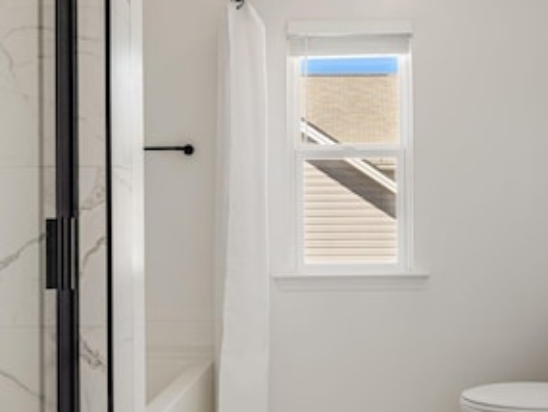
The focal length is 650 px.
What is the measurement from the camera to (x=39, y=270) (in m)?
1.08

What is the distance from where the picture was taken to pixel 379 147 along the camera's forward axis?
3020 mm

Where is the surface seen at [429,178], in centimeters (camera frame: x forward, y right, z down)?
(293, 72, -13)

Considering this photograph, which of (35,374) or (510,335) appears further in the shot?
(510,335)

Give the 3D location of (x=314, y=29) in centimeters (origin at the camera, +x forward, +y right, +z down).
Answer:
(300, 19, -80)

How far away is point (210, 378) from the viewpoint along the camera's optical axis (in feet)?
9.56

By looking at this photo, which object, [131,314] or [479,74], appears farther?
[479,74]

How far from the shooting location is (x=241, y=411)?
105 inches

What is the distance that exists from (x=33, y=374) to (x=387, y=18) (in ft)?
7.82

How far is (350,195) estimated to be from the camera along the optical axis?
3040 millimetres

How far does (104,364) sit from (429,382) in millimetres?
2074

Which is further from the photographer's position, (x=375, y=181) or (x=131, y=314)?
(x=375, y=181)

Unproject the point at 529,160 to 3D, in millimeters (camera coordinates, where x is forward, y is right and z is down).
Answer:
(2880, 1178, -208)

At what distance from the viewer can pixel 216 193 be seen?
2.92 metres

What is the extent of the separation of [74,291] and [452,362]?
7.15ft

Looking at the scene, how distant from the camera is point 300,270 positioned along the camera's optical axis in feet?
9.88

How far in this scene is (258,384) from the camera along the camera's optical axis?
2.71 metres

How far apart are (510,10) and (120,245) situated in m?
2.39

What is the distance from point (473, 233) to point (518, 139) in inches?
18.8

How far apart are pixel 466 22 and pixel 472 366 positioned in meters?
1.58

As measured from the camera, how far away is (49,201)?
110 centimetres
